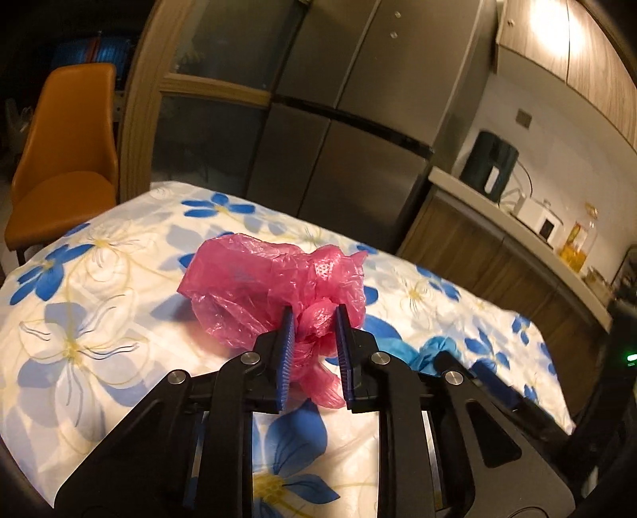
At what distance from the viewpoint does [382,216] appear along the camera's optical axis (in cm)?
75.2

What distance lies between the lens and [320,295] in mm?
123

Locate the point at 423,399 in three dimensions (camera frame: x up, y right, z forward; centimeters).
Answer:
(-4.6, 3.4, 6.1)

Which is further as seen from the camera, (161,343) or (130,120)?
(130,120)

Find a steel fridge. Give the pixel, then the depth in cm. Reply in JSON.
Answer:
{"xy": [350, 119], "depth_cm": 71.7}

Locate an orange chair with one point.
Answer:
[64, 159]

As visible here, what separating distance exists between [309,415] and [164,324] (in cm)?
11.1

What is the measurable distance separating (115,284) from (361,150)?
2.474ft

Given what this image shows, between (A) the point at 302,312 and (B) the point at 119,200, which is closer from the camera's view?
(A) the point at 302,312

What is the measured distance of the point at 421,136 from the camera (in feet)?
1.984

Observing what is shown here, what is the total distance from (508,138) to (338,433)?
1449 mm

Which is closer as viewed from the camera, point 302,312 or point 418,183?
point 302,312

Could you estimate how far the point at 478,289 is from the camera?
717 millimetres

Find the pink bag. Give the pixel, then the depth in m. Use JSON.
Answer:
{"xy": [254, 287], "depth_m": 0.119}

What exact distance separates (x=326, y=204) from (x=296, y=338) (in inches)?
30.65

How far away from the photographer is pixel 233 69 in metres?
0.755

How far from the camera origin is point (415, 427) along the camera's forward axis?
0.046 meters

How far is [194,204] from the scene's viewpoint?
0.287 meters

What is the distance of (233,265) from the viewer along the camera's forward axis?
0.391 ft

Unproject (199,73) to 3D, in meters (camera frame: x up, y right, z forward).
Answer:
(0.688, -0.444, 0.656)
